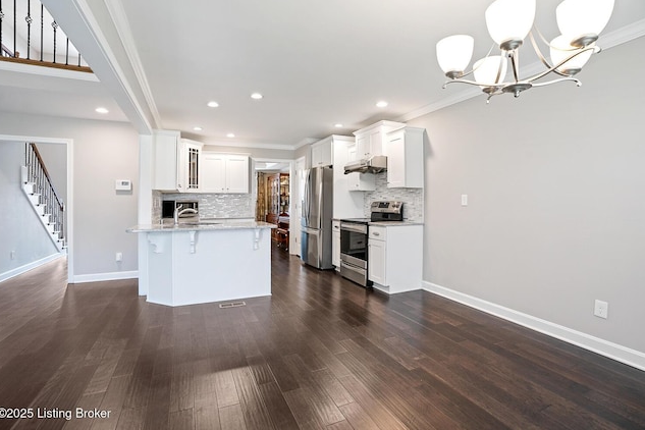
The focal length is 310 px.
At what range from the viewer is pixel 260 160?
6.63 meters

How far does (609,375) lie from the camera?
2.11 metres

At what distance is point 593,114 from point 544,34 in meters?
0.75

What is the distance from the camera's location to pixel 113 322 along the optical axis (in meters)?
2.94

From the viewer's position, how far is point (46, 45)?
157 inches

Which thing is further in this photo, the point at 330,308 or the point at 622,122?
the point at 330,308

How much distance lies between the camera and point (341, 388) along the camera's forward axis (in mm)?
1908

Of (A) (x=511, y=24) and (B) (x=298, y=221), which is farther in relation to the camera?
(B) (x=298, y=221)

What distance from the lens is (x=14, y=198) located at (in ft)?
16.0

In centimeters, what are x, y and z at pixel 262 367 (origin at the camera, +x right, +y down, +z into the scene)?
(-42, 106, 215)

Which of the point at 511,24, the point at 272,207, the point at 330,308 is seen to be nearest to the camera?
the point at 511,24

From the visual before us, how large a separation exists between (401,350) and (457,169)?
2.29 m

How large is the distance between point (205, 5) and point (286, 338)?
254 centimetres

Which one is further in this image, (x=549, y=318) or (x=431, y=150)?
(x=431, y=150)

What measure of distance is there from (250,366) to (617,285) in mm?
2797

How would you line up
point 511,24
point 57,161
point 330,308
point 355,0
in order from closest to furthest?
point 511,24 → point 355,0 → point 330,308 → point 57,161

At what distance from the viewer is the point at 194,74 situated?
10.3 feet

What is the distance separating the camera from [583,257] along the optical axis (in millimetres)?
2561

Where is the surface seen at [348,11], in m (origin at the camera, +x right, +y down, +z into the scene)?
(0.18, -1.39, 2.13)

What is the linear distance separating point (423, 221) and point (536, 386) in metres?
2.47

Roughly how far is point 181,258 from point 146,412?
2.01m

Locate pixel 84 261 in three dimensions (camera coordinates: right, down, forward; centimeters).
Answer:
(-344, 67, 447)

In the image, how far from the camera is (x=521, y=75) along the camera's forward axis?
3.09 m
